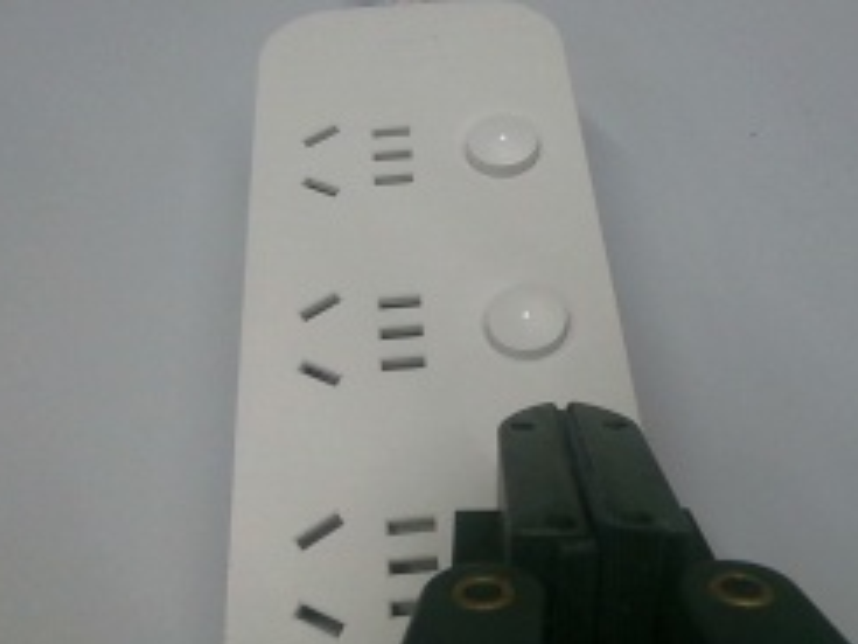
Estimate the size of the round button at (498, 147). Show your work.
Actual size ≈ 1.4 cm
Endpoints: (467, 147), (537, 147)
Apparent size = 537 - 467 = 70 px
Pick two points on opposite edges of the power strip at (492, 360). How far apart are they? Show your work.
Actual size ≈ 6.7 cm
Endpoints: (244, 346), (629, 369)
Apparent size = sqrt((629 - 244)^2 + (369 - 346)^2) = 386 px
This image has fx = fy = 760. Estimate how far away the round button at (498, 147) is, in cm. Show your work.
Distance = focal length * actual size / apparent size = 760 * 1.4 / 70 = 15.2 cm
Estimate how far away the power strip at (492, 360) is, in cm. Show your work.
Distance = focal length * actual size / apparent size = 760 * 6.7 / 386 = 13.2 cm
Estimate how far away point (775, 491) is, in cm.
15.6
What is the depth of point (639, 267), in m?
0.18
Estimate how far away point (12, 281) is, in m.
0.18
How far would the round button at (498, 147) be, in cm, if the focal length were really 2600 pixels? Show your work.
Distance = focal length * actual size / apparent size = 2600 * 1.4 / 70 = 52.0 cm
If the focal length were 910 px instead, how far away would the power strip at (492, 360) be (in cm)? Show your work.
Distance = focal length * actual size / apparent size = 910 * 6.7 / 386 = 15.8 cm
